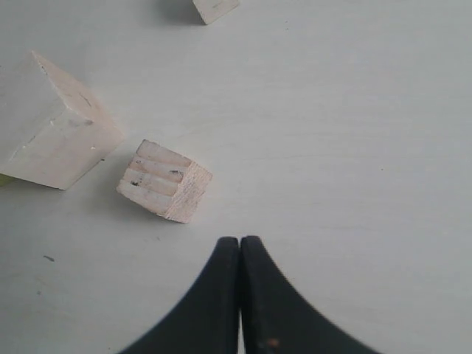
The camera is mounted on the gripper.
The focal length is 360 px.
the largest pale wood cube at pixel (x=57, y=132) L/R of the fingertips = left
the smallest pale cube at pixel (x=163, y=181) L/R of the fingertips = left
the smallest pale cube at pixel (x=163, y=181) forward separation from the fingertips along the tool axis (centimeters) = 16
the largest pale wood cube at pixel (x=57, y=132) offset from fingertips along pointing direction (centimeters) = 19
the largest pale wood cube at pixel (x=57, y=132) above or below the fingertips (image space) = above
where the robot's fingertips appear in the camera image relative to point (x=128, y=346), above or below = above
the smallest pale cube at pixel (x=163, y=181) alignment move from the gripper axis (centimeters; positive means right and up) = -6, -4
